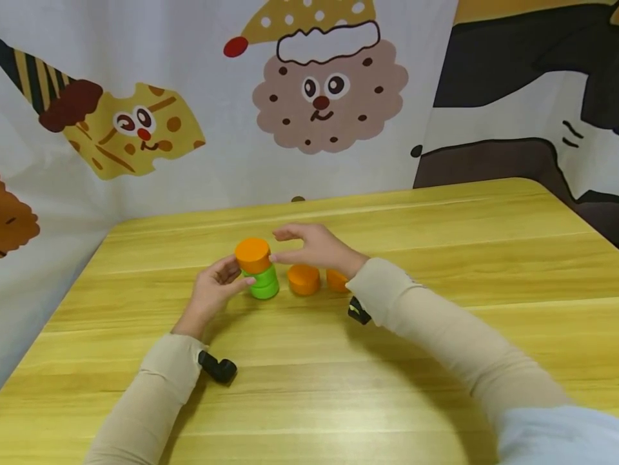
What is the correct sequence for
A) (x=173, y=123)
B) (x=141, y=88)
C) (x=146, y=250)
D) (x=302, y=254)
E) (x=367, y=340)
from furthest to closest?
1. (x=146, y=250)
2. (x=173, y=123)
3. (x=141, y=88)
4. (x=367, y=340)
5. (x=302, y=254)

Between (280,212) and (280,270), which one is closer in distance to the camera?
(280,270)

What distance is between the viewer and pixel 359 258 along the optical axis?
0.400 metres

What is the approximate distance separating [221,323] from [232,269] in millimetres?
99

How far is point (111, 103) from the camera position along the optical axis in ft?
1.648

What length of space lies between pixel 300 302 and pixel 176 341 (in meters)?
0.207

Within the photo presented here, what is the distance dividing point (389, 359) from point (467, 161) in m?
0.522

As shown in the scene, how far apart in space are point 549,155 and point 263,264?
2.120ft

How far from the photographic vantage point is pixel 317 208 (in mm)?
708

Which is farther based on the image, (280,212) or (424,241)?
(280,212)

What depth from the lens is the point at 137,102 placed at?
520 millimetres

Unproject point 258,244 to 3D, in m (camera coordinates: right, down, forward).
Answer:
(-0.079, 0.020, 0.457)

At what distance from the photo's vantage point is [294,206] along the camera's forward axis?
0.724 metres

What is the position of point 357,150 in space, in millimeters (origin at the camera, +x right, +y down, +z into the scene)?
(99, -190, 648)

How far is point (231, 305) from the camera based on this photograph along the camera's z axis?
50.9 cm

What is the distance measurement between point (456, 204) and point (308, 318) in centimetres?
42.5

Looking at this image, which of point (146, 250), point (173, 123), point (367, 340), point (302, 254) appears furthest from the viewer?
point (146, 250)

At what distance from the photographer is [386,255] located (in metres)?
0.566

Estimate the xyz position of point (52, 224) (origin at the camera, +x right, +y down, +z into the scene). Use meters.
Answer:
(-0.502, -0.018, 0.550)

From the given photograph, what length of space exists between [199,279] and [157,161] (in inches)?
13.25

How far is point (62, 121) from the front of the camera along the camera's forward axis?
507 mm

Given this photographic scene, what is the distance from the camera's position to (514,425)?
0.241 meters

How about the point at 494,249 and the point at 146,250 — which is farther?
the point at 146,250
